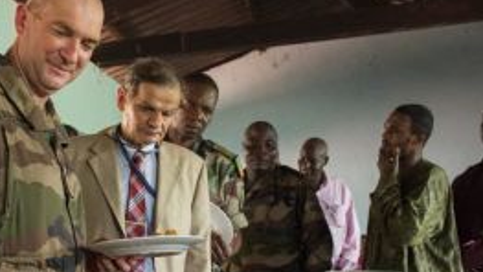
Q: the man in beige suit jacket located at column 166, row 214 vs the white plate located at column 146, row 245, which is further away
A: man in beige suit jacket
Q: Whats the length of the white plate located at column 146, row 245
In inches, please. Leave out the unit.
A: 10.1
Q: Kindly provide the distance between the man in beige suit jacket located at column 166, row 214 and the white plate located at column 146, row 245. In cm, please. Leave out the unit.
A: 89.2
